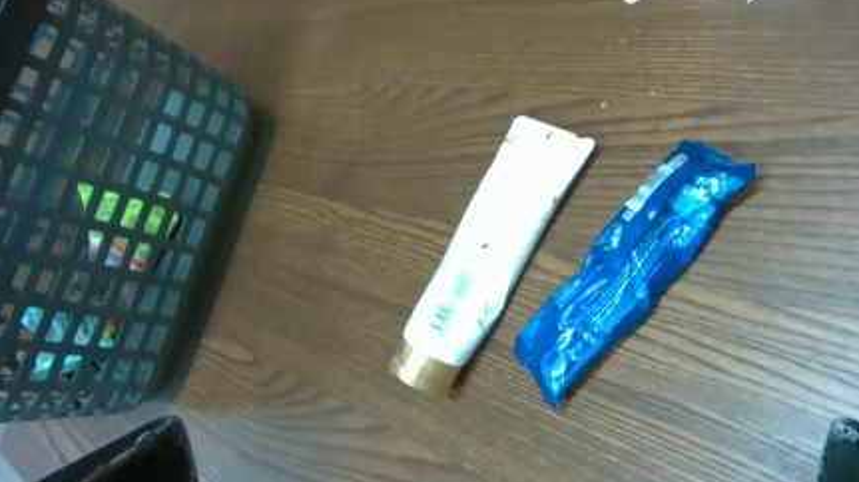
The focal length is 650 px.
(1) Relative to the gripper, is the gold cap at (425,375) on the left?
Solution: yes
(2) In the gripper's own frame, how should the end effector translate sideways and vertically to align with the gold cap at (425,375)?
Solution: left by 0.056 meters; down by 0.217 meters
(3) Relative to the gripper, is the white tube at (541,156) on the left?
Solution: no
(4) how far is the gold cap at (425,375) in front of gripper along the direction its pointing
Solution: 0.292 meters
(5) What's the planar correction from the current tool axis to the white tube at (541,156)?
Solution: right by 0.026 meters; down by 0.087 meters
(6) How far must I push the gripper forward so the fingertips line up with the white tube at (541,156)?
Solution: 0.382 meters
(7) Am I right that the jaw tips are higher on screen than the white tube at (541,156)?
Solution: no
